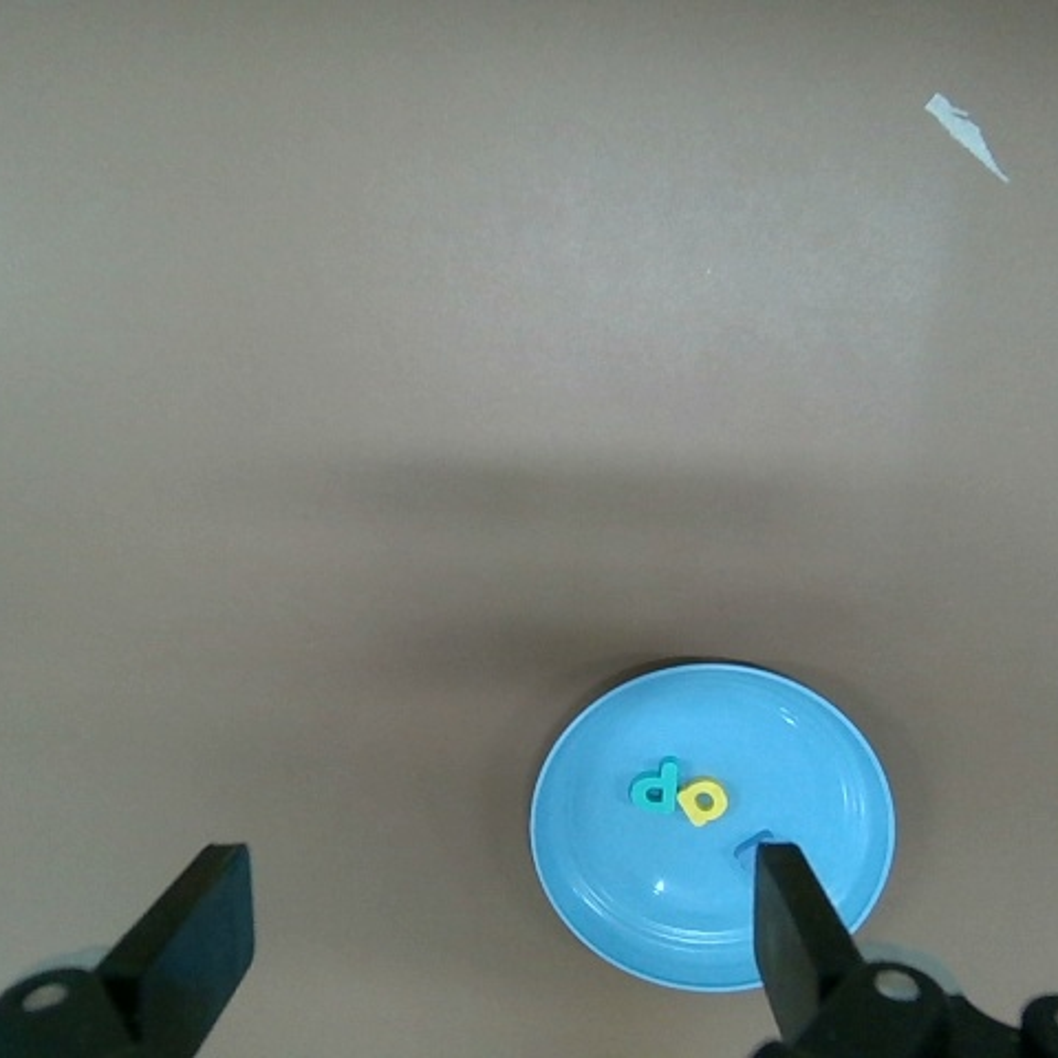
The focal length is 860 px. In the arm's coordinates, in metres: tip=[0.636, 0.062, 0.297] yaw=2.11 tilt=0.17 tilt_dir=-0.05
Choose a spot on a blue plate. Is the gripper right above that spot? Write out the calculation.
Blue plate: pixel (609, 884)
Spot straight below the gripper: (595, 523)
Gap right in the image ≈ 0.007 m
Gap up in the image ≈ -0.213 m
Image right, in the arm's axes = (cos(yaw), sin(yaw)) = (cos(2.11), sin(2.11)) = (-0.513, 0.858)
Image up, in the arm's axes = (-sin(yaw), cos(yaw)) = (-0.858, -0.513)
Move = gap right × image right + gap up × image up = 0.007 × (-0.513, 0.858) + (-0.213) × (-0.858, -0.513) = (0.179, 0.115) m
Target = tip + move = (0.636, 0.062) + (0.179, 0.115) = (0.815, 0.177) m
Distance to move = √(0.179² + 0.115²) = 0.213 m
Lined up (within 0.02 m)? 0.213 ≥ 0.02, so no
